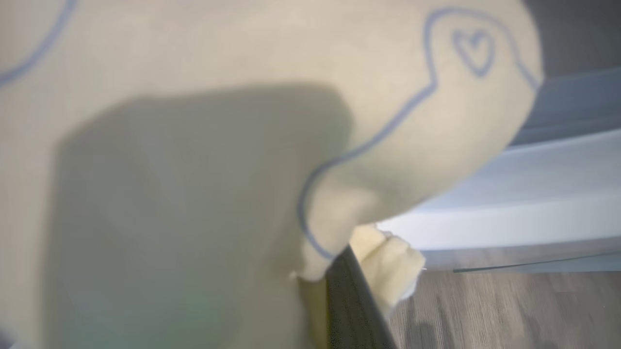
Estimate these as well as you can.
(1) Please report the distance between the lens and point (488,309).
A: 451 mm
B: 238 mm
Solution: A
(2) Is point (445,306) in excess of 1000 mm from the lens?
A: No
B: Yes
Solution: A
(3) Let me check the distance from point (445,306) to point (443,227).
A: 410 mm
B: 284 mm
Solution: A
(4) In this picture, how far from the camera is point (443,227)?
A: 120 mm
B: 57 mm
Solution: A
